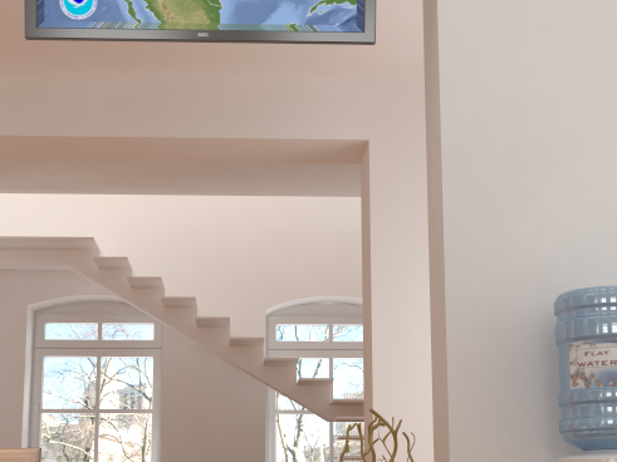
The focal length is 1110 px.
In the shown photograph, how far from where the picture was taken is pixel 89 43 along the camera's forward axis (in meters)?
6.56

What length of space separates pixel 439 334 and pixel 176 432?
640 centimetres

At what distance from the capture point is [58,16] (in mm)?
4430

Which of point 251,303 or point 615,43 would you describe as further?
point 251,303

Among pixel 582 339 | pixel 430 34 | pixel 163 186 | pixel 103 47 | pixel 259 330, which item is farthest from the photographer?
pixel 259 330

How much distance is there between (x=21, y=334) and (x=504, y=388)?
23.7 ft

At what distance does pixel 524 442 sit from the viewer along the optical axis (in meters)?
4.21

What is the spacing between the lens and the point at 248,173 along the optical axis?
29.9 feet

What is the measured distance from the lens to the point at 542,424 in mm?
4228

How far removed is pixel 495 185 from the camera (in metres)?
4.45

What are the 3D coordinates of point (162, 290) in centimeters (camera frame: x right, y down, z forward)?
(-132, 54, 1006)

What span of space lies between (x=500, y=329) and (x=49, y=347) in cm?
737

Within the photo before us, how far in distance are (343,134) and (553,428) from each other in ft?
10.5

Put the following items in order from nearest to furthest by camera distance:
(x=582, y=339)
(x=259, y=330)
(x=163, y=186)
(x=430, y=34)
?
(x=582, y=339) → (x=430, y=34) → (x=163, y=186) → (x=259, y=330)

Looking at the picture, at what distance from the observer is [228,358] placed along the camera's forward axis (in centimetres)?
995

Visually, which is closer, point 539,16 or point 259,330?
point 539,16

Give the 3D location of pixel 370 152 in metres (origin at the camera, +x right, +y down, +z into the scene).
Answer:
(0.38, -0.49, 7.03)

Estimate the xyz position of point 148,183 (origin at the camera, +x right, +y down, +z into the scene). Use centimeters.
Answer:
(-134, -39, 938)

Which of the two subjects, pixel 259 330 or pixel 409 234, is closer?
pixel 409 234

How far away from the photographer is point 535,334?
4311mm

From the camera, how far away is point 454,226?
440 centimetres

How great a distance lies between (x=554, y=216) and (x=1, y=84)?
3.97 m

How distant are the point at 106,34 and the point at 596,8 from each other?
1994 mm
